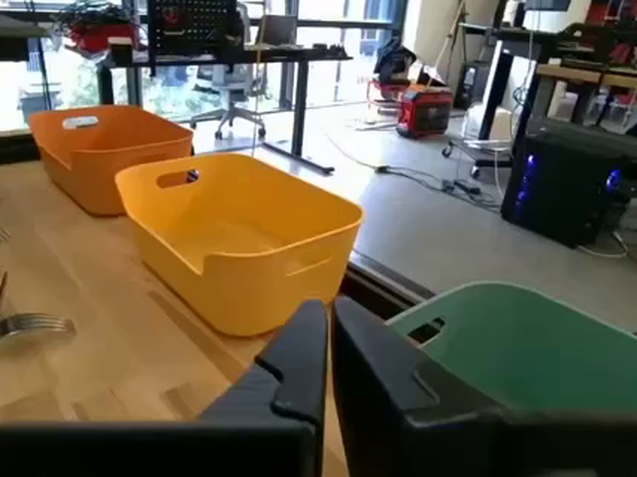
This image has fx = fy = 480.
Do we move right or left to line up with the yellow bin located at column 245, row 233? Left.
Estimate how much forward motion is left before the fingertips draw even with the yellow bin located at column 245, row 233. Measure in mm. Around 374 mm.
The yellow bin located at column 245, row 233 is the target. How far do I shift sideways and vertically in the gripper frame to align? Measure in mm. Left 49 mm; down 117 mm.
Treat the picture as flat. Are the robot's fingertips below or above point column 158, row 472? Above.
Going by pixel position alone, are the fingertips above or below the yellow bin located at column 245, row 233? Below.
